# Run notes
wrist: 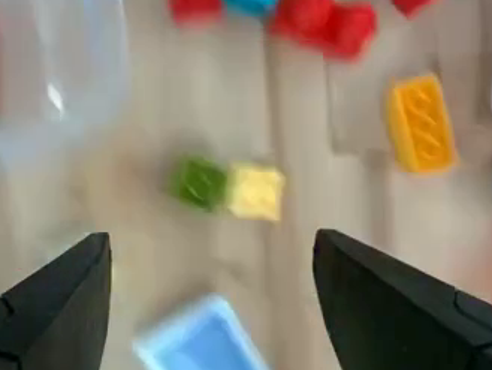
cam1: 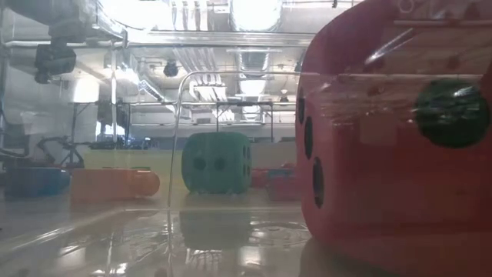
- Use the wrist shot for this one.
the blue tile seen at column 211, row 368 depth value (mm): 325
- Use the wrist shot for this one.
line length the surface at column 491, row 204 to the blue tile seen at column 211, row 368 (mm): 239
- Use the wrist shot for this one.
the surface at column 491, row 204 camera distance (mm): 390
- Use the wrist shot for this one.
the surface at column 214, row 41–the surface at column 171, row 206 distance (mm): 116
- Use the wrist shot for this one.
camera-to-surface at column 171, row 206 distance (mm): 331
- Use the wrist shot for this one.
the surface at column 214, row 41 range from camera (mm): 332
